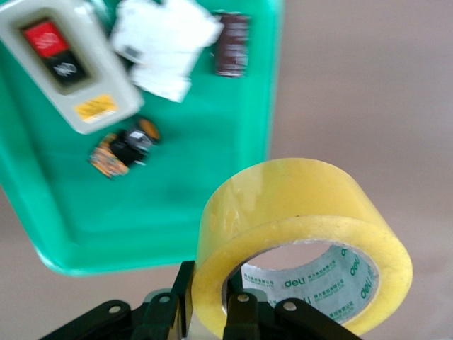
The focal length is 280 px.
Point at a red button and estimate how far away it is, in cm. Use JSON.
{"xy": [44, 37], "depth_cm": 18.5}
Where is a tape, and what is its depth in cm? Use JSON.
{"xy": [280, 202], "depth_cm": 11.4}
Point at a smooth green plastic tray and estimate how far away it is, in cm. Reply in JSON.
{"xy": [90, 223], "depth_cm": 33.9}
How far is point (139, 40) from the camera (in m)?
0.213
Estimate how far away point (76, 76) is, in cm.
20.3
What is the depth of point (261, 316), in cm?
11.1
